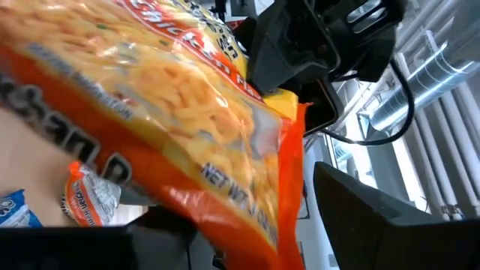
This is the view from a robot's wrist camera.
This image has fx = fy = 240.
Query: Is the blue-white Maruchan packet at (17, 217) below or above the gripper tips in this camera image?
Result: The blue-white Maruchan packet at (17, 217) appears below the gripper tips in the camera image.
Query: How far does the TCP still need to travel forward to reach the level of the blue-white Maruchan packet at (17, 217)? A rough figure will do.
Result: Roughly 0.12 m ahead of the tips.
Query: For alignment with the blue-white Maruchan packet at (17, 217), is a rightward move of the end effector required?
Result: No
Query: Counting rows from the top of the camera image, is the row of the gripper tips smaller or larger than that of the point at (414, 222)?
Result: The row number is smaller for the gripper tips.
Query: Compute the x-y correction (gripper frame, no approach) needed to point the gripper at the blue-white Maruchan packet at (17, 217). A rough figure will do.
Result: Move 0.25 m to the left and 0.12 m down.
